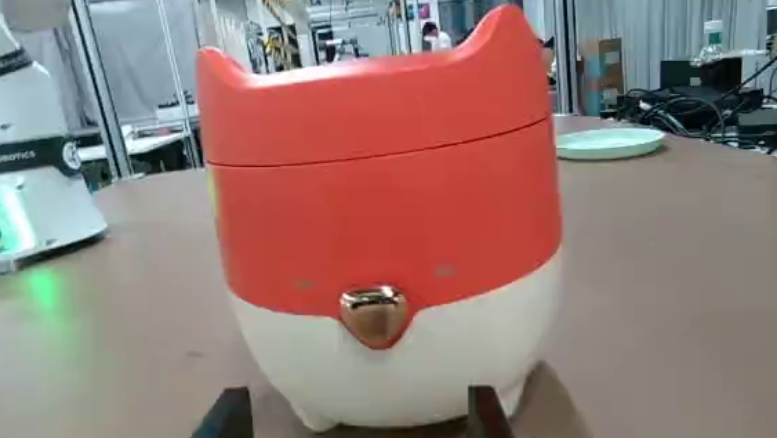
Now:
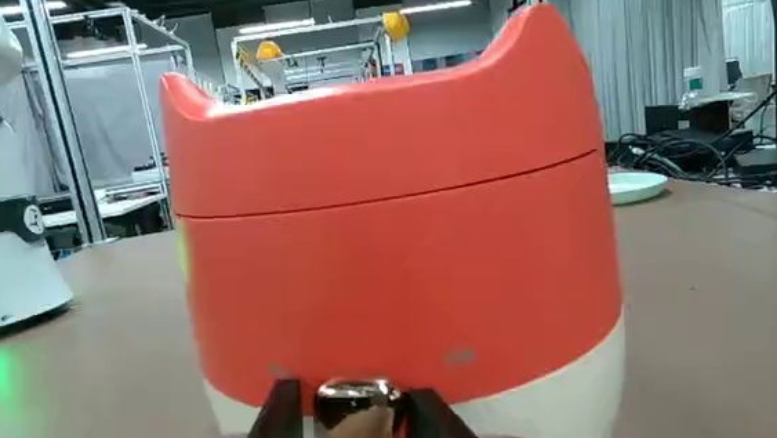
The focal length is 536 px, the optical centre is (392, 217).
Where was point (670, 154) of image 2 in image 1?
[674, 110]
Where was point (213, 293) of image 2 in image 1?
[223, 222]
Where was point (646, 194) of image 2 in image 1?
[643, 149]
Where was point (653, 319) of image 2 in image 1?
[610, 264]
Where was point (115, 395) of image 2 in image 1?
[147, 309]
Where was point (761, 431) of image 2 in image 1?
[663, 352]
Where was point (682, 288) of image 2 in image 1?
[644, 238]
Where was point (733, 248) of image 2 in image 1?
[703, 204]
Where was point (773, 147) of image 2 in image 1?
out of view
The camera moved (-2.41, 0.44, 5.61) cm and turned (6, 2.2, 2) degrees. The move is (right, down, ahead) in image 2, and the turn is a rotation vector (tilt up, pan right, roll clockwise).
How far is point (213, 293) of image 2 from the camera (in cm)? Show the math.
Match in image 1: (223, 222)
Lens distortion: small
Without the rotation = (223, 222) rotated by (-6, -2.2, -2) degrees = (200, 285)
Parallax in x = 200 − 213 = -13 px
Pixels from centre = 200 − 392 = -192 px
Depth = (focal length × move right − pixels from centre × move ahead) ÷ parallax = (536 × (-2.41) − (-192) × 5.61) ÷ (-13) = (-1291.76 − (-1077.12)) ÷ (-13) = -214.64 ÷ (-13) = 16.5 cm
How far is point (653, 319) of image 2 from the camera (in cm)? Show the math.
Match in image 1: (610, 264)
Lens distortion: small
Without the rotation = (610, 264) rotated by (-6, -2.2, -2) degrees = (592, 313)
Parallax in x = 592 − 653 = -61 px
Pixels from centre = 592 − 392 = 200 px
Depth = (focal length × move right − pixels from centre × move ahead) ÷ parallax = (536 × (-2.41) − 200 × 5.61) ÷ (-61) = (-1291.76 − 1122) ÷ (-61) = -2413.76 ÷ (-61) = 39.6 cm
